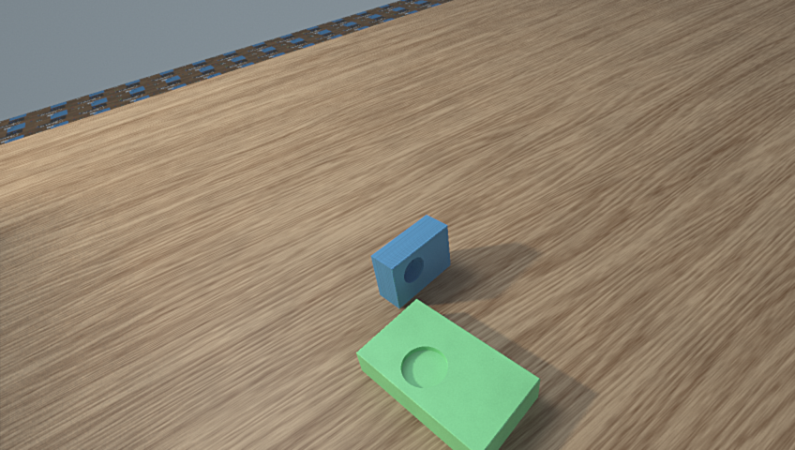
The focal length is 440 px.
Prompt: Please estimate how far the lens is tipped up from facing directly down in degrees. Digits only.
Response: 51

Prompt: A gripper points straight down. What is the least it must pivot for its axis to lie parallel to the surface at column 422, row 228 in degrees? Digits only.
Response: 90

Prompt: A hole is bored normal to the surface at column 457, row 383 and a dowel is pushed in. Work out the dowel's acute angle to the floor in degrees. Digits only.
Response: 90

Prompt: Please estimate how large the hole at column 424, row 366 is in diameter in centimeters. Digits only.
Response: 2.9

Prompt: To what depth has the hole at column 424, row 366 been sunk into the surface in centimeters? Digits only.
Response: 0.4

